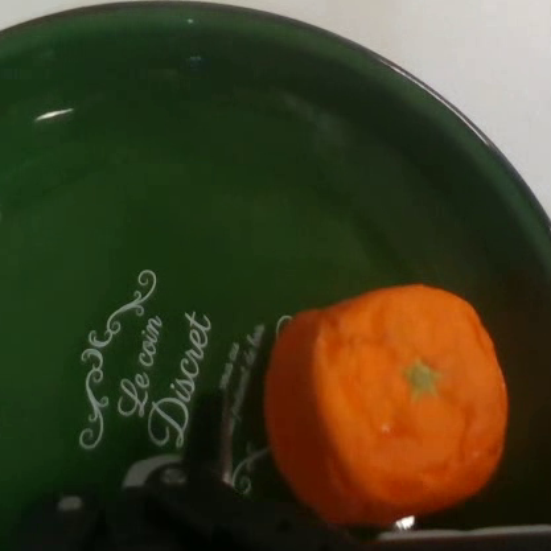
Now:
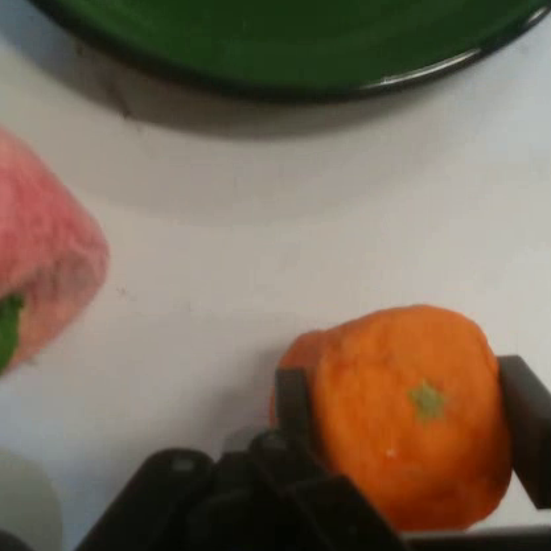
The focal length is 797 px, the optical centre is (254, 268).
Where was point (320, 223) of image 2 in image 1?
out of view
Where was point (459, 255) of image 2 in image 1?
out of view
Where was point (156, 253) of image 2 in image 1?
out of view
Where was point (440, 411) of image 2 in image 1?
moved
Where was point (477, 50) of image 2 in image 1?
out of view
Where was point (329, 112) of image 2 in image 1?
out of view
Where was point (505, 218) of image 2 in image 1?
out of view
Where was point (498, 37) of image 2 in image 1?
out of view
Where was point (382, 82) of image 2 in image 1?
out of view
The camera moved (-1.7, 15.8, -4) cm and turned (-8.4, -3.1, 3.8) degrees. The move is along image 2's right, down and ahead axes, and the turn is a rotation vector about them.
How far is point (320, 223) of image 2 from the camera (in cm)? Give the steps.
Match in image 1: out of view, so can't triangulate
Depth ≈ 25.2 cm
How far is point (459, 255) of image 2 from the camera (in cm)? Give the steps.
Match in image 1: out of view, so can't triangulate
Depth ≈ 25.3 cm
